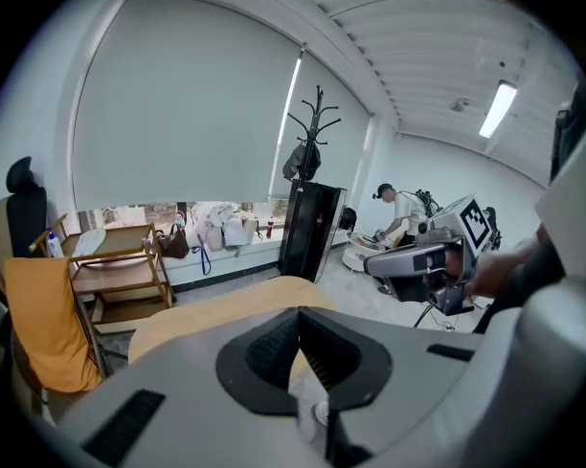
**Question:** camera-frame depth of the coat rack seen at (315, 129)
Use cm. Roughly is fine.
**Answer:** 92 centimetres

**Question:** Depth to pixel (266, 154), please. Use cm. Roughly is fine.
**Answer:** 130 centimetres

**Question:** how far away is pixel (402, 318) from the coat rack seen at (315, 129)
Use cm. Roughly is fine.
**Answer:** 208 centimetres

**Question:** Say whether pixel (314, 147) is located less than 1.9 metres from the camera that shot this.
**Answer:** Yes

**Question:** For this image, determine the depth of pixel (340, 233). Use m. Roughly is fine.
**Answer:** 2.36 metres

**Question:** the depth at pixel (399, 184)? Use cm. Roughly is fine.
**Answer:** 266 centimetres

